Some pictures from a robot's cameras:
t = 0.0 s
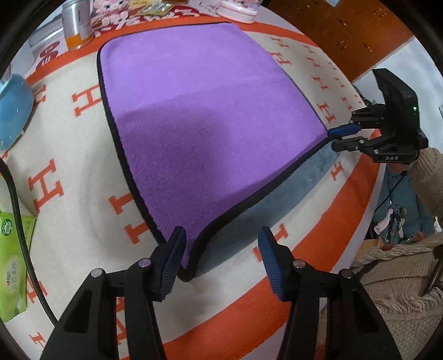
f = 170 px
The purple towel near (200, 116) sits 16.3 centimetres from the camera.
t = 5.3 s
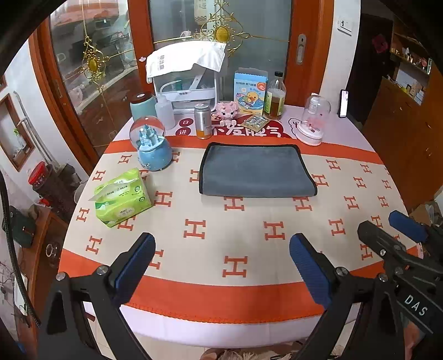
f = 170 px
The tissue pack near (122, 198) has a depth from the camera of 33.6 centimetres.
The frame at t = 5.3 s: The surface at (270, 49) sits 55.0 centimetres from the camera.
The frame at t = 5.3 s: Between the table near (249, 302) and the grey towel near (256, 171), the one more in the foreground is the table.
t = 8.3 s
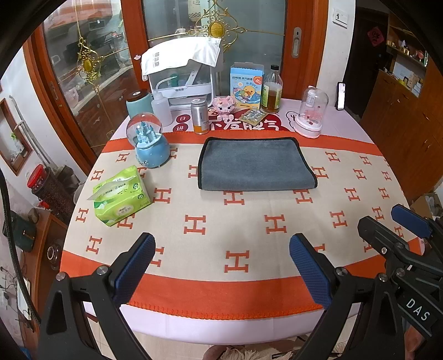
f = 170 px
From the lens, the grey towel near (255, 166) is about 43.2 centimetres away.
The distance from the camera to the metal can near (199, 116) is 48.4 centimetres.
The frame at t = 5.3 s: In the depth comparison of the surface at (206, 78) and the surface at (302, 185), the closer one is the surface at (302, 185).
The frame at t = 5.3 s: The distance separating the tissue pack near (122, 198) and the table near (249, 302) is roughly 34.0 centimetres.
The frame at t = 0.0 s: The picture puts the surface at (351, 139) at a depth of 18.5 centimetres.
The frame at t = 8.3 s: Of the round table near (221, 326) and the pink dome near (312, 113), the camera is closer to the round table.
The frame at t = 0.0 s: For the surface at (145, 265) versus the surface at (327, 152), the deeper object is the surface at (327, 152).
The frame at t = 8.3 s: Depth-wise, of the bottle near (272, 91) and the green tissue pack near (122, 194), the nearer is the green tissue pack.
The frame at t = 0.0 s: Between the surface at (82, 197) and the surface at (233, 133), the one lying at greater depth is the surface at (233, 133).
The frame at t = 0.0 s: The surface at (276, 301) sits 14.8 centimetres from the camera.
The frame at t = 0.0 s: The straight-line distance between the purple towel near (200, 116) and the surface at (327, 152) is 17.4 centimetres.
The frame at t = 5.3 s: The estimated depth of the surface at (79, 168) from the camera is 109.9 centimetres.
